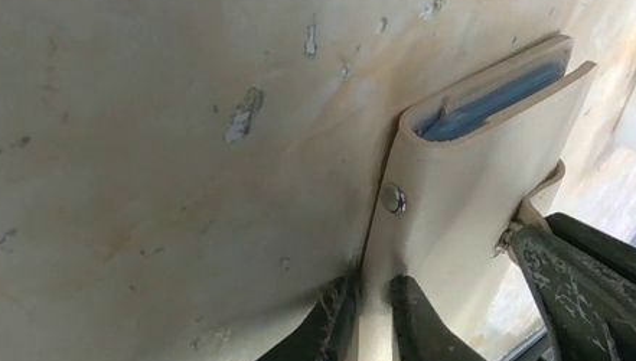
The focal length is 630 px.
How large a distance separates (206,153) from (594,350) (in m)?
0.12

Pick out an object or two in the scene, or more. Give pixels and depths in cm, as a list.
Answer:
- thin blue strip [491,101]: 14.4 cm

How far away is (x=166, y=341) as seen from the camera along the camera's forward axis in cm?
10.8

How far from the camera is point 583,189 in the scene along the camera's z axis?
0.30 metres

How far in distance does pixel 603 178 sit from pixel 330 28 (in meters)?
0.27

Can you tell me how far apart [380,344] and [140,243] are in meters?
0.10

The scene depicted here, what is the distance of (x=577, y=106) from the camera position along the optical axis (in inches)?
6.62

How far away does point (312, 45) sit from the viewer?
0.10m

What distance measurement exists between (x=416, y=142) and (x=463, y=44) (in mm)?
25

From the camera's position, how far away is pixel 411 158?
0.12 metres

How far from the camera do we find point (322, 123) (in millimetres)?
108

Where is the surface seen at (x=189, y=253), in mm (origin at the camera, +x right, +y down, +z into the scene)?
(-20, 12, 100)

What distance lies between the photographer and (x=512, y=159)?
0.15 meters

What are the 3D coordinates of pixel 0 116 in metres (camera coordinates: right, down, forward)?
(-0.032, -0.006, 0.066)

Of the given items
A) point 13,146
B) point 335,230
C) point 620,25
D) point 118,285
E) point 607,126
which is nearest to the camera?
point 13,146

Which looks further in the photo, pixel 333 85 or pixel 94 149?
pixel 333 85

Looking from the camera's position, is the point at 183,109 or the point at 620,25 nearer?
the point at 183,109

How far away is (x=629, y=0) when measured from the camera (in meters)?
0.20
